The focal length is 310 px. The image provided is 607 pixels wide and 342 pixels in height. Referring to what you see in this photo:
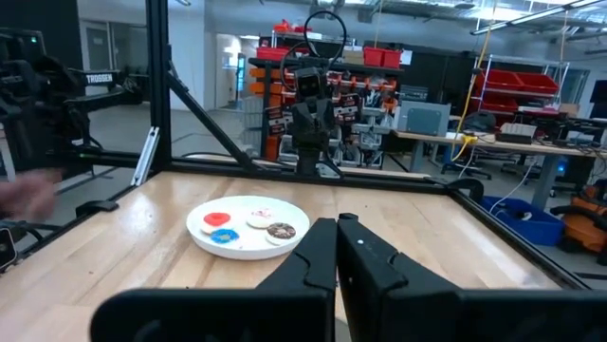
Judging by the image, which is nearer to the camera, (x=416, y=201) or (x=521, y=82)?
(x=416, y=201)

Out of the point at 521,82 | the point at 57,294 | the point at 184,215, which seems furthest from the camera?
the point at 521,82

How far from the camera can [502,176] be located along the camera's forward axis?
3.664 metres

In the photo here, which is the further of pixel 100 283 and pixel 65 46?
pixel 65 46

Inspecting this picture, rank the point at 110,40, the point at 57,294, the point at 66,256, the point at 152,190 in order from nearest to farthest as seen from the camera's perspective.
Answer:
1. the point at 57,294
2. the point at 66,256
3. the point at 152,190
4. the point at 110,40

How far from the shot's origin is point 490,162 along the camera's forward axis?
12.472 feet

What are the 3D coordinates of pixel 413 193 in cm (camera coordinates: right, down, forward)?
(27.0, 5.3, 76.2)

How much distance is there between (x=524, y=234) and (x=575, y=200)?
0.432 meters

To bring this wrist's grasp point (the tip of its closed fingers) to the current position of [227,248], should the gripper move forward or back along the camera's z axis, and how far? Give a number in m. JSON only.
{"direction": "forward", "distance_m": 0.305}

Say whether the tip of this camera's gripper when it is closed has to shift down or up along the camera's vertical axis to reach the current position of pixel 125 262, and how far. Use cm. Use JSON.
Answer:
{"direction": "down", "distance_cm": 10.0}

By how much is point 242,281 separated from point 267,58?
2.500m

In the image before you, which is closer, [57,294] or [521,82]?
[57,294]

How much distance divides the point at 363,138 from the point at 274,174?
60.81 inches

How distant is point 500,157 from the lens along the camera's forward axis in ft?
12.270

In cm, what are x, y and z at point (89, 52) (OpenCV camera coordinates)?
(-307.9, -169.9, 433.3)

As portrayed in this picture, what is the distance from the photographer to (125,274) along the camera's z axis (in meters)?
0.377

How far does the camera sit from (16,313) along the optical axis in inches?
12.08

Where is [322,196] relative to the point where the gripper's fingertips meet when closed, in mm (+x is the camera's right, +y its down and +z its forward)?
(29, 36, 578)

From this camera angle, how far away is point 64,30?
2402 mm

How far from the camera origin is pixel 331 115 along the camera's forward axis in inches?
22.83

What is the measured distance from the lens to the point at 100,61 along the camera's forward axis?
14.327ft

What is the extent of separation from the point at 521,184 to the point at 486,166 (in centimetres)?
53.3

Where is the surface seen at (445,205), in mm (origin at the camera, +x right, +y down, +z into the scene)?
(321, 77, 700)

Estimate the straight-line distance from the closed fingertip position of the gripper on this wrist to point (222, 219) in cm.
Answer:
41.1

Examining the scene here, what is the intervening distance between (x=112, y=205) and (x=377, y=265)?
1.932ft

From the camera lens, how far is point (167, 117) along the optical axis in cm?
72.6

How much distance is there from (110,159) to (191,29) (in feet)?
14.823
